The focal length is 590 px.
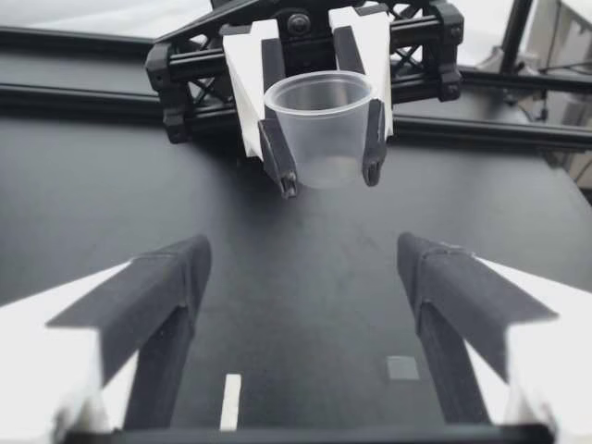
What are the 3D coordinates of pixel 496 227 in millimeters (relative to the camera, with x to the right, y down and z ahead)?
(155, 7, 504)

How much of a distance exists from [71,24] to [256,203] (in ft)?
1.656

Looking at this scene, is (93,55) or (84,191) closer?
(84,191)

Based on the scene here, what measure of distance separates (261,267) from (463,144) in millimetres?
297

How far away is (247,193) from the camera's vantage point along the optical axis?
51.4 centimetres

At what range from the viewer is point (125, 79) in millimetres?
680

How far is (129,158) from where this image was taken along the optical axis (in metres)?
0.544

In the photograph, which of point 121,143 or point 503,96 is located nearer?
point 121,143

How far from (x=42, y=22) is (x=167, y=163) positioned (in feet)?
1.418

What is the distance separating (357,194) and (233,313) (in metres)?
0.183

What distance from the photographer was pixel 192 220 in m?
0.475

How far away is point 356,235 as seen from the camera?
47.8cm

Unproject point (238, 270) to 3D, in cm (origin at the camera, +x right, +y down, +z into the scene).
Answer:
(-5.5, 3.8, 43.0)

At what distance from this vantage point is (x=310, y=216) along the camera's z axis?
0.493 meters

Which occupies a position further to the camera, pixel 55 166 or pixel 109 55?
pixel 109 55

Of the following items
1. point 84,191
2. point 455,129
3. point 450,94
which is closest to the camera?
point 450,94

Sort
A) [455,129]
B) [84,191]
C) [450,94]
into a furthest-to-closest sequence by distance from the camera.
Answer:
[455,129] > [84,191] > [450,94]

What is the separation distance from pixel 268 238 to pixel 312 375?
13.8 centimetres

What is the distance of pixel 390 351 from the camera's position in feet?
1.242

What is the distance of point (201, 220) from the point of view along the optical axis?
47.6 centimetres

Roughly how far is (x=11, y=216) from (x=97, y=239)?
0.075m

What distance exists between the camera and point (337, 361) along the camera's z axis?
369 mm

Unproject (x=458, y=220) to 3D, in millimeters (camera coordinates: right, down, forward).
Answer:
(123, 2, 507)
